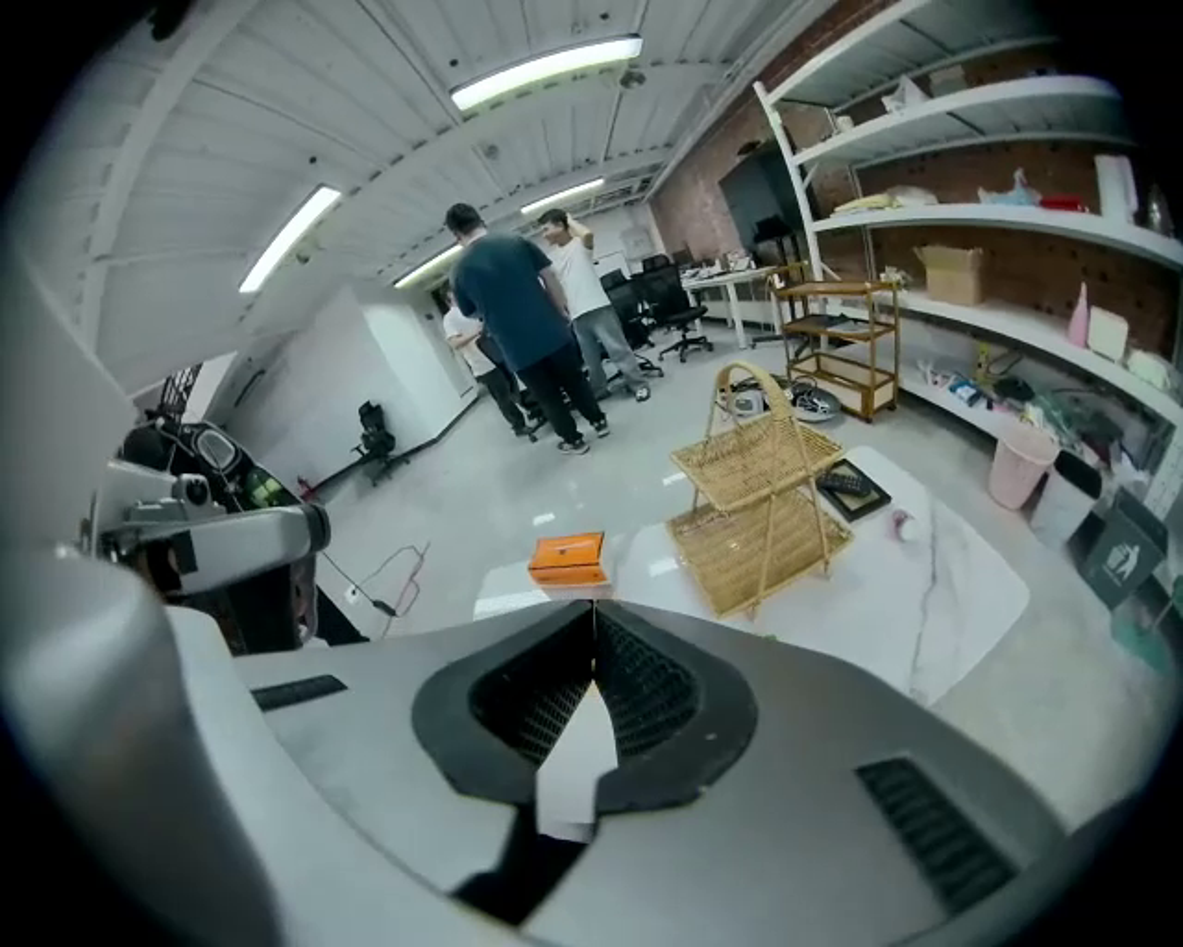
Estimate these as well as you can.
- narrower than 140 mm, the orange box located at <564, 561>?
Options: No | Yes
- Yes
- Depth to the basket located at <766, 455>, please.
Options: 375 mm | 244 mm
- 375 mm
